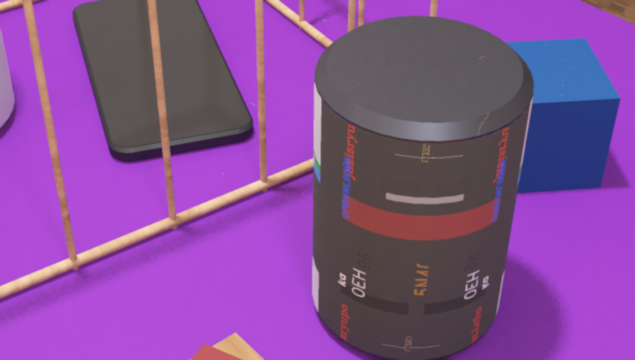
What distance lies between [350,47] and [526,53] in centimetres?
14.0

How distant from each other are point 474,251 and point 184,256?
0.440 feet

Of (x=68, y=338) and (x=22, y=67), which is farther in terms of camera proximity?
(x=22, y=67)

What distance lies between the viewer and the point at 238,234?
459mm

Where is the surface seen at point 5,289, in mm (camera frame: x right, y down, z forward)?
(-123, 43, 425)

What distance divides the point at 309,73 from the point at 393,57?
7.68 inches

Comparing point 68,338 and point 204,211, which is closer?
point 68,338

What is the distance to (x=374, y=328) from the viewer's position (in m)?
0.392

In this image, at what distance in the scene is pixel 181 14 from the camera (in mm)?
586

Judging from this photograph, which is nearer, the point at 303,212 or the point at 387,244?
the point at 387,244

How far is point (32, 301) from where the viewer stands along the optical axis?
1.399 ft

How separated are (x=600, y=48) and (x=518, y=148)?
0.802 feet

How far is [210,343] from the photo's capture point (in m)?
0.410

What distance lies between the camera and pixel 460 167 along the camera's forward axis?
1.125 ft

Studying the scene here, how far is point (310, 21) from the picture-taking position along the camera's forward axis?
23.54 inches

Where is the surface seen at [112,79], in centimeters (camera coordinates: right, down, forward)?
(-10.2, -5.0, 53.5)

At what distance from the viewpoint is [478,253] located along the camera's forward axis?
1.223 ft
